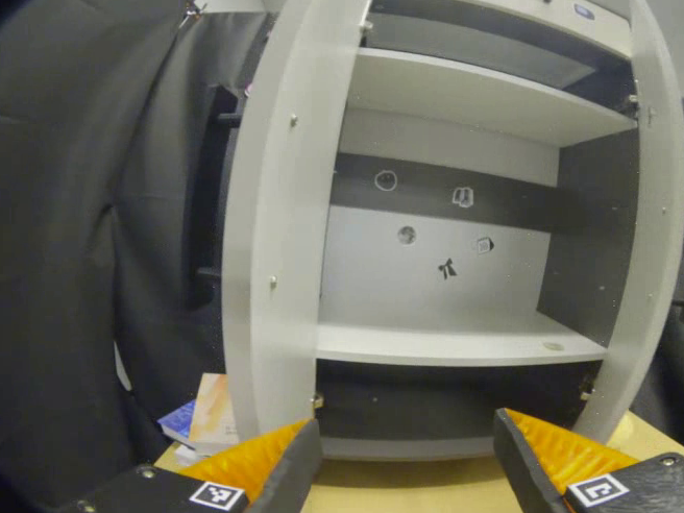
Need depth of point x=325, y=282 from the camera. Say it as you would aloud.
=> seven hundred three millimetres
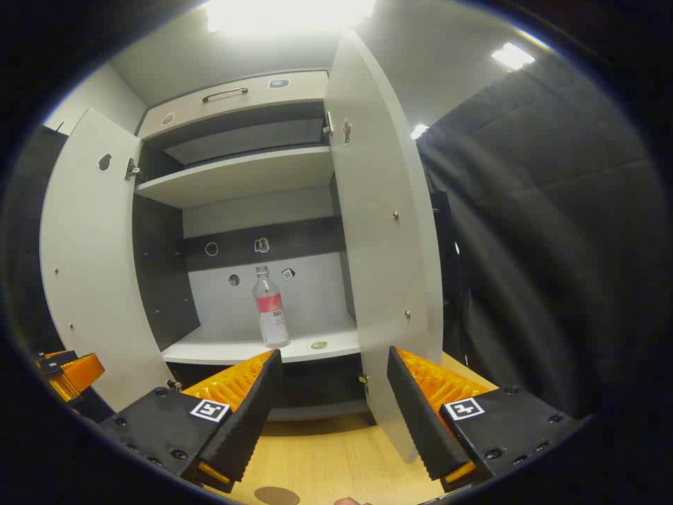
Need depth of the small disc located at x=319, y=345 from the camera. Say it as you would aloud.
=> four hundred seventy-two millimetres
